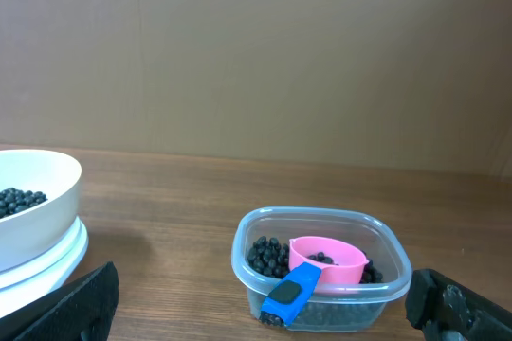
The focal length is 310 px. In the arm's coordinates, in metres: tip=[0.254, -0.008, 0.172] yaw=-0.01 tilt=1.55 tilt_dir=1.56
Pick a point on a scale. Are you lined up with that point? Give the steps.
Scale: at (2, 292)
Where the gripper would land, going straight down: below the picture
Offset right in the picture ≈ -0.226 m
Offset up in the picture ≈ 0.126 m
Picture right, in the arm's axes = (cos(yaw), sin(yaw)) = (cos(-0.01), sin(-0.01)) = (1.000, -0.010)
Picture up, in the arm's axes = (-sin(yaw), cos(yaw)) = (0.010, 1.000)
Move = offset right × picture right + offset up × picture up = -0.226 × (1.000, -0.010) + 0.126 × (0.010, 1.000) = (-0.225, 0.128) m
Goal = tip + move = (0.254, -0.008) + (-0.225, 0.128) = (0.029, 0.120) m
Distance to move = √((-0.225)² + 0.128²) = 0.259 m
Lined up (within 0.02 m)? 0.259 ≥ 0.02, so no
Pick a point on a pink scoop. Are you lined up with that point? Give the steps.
Pink scoop: at (343, 274)
Where the gripper would land, going straight down: below the picture
Offset right in the picture ≈ 0.074 m
Offset up in the picture ≈ 0.131 m
Picture right, in the arm's axes = (cos(yaw), sin(yaw)) = (cos(-0.01), sin(-0.01)) = (1.000, -0.010)
Picture up, in the arm's axes = (-sin(yaw), cos(yaw)) = (0.010, 1.000)
Move = offset right × picture right + offset up × picture up = 0.074 × (1.000, -0.010) + 0.131 × (0.010, 1.000) = (0.075, 0.130) m
Goal = tip + move = (0.254, -0.008) + (0.075, 0.130) = (0.329, 0.122) m
Distance to move = √(0.075² + 0.130²) = 0.150 m
Lined up (within 0.02 m)? 0.150 ≥ 0.02, so no
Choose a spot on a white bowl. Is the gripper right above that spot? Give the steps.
White bowl: at (9, 241)
Where the gripper would land, going straight down: below the picture
Offset right in the picture ≈ -0.210 m
Offset up in the picture ≈ 0.132 m
Picture right, in the arm's axes = (cos(yaw), sin(yaw)) = (cos(-0.01), sin(-0.01)) = (1.000, -0.010)
Picture up, in the arm's axes = (-sin(yaw), cos(yaw)) = (0.010, 1.000)
Move = offset right × picture right + offset up × picture up = -0.210 × (1.000, -0.010) + 0.132 × (0.010, 1.000) = (-0.209, 0.134) m
Goal = tip + move = (0.254, -0.008) + (-0.209, 0.134) = (0.045, 0.126) m
Distance to move = √((-0.209)² + 0.134²) = 0.248 m
Lined up (within 0.02 m)? 0.248 ≥ 0.02, so no
